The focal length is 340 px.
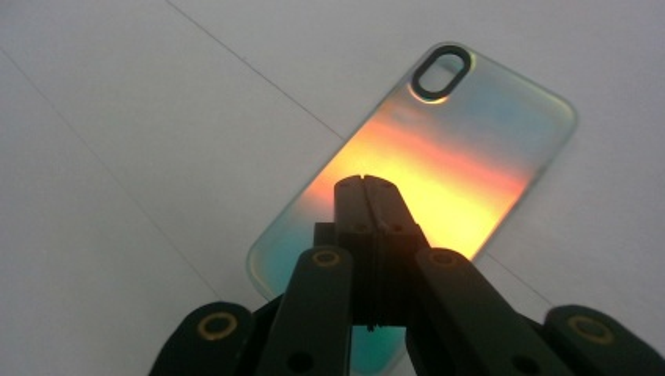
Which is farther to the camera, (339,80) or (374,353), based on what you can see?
(339,80)

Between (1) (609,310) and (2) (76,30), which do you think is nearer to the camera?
(1) (609,310)

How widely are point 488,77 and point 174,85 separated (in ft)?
0.538

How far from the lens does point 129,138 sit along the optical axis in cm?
18.1

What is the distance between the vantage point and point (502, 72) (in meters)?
0.164

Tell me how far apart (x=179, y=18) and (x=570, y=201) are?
0.745 feet

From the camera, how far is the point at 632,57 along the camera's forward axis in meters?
0.158

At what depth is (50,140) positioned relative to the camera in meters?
0.188

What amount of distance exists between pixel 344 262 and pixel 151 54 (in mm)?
189

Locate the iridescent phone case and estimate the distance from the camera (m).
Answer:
(439, 165), 0.153 m

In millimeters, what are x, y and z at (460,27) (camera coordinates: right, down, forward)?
(66, -83, 175)

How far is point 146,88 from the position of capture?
189mm

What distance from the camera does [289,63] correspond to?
0.182 meters

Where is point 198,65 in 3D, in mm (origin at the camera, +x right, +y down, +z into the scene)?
(-75, -69, 190)

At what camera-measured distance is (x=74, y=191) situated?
17.6cm

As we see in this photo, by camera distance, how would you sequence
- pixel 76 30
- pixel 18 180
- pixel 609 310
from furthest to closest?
pixel 76 30 → pixel 18 180 → pixel 609 310

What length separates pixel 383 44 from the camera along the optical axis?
17.8 cm

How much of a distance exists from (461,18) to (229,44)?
0.126 m
